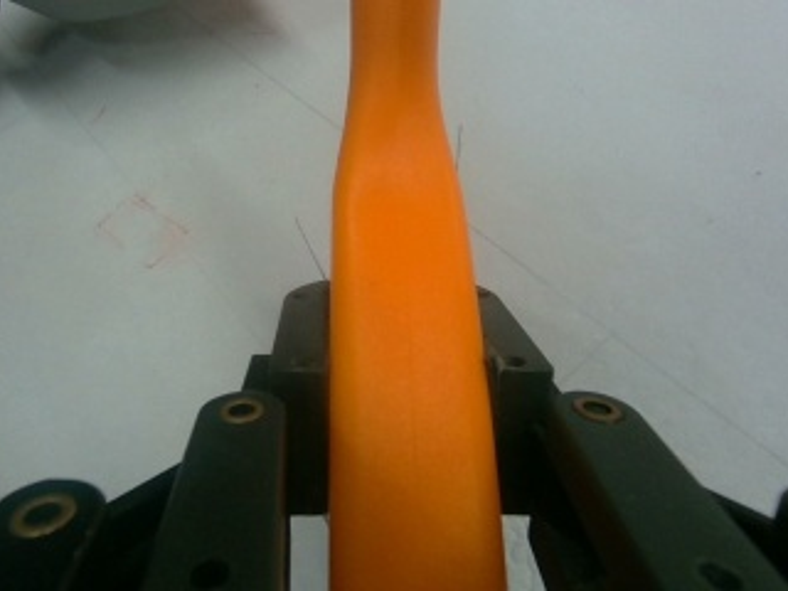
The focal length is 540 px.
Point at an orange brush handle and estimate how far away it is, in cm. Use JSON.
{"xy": [414, 488], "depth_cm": 6.9}
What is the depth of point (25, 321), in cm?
22.9
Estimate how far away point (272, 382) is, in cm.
7.8
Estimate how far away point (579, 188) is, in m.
0.212
